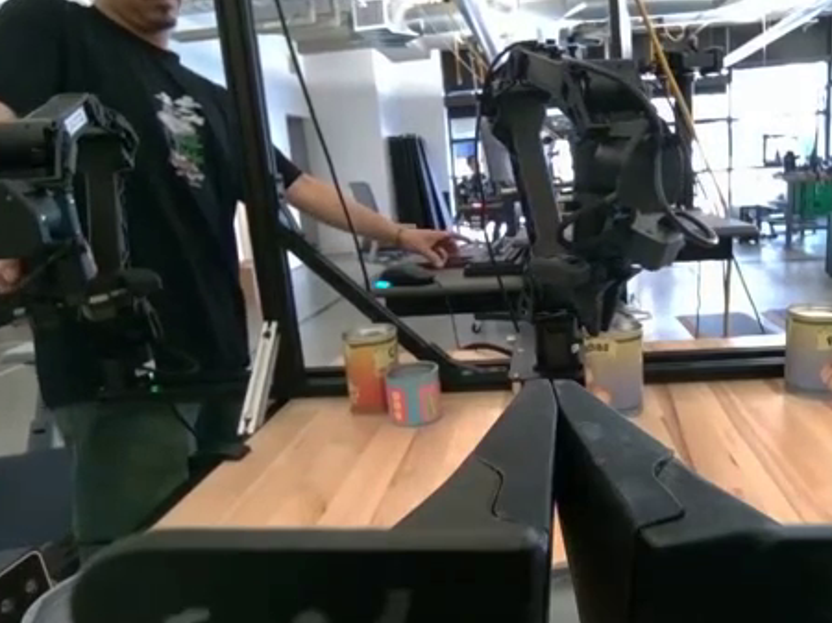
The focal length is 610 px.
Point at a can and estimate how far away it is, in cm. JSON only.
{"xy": [819, 322], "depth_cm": 66.6}
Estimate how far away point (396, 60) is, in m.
5.14
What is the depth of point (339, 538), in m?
0.04
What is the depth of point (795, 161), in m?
5.24
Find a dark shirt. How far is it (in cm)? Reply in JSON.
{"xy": [54, 48], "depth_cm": 76.5}
